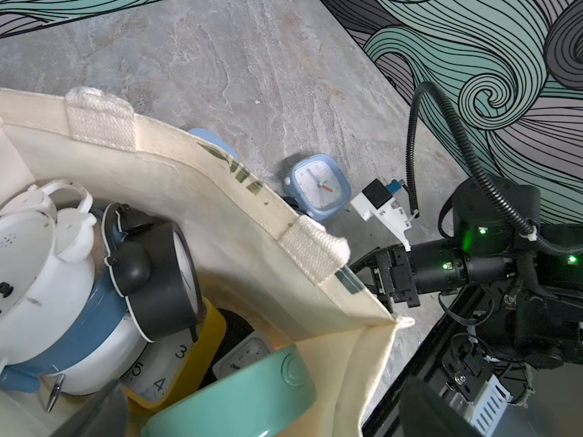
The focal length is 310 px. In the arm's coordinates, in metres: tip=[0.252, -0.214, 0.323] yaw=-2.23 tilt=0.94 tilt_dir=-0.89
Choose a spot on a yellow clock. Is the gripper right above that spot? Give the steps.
Yellow clock: at (163, 377)
Going straight down, the gripper lands at: (195, 373)
Offset right in the image ~ -0.027 m
Offset up in the image ~ -0.003 m
Image right, in the arm's axes = (cos(yaw), sin(yaw)) = (cos(-2.23), sin(-2.23)) = (-0.612, -0.790)
Image up, in the arm's axes = (-sin(yaw), cos(yaw)) = (0.790, -0.612)
Move = offset right * image right + offset up * image up = -0.027 * (-0.612, -0.790) + (-0.003) * (0.790, -0.612) = (0.014, 0.023) m
Target = tip + move = (0.252, -0.214) + (0.014, 0.023) = (0.266, -0.191) m
Length of the move = sqrt(0.014**2 + 0.023**2) = 0.027 m
Lined up (within 0.02 m)? 0.027 >= 0.02, so no
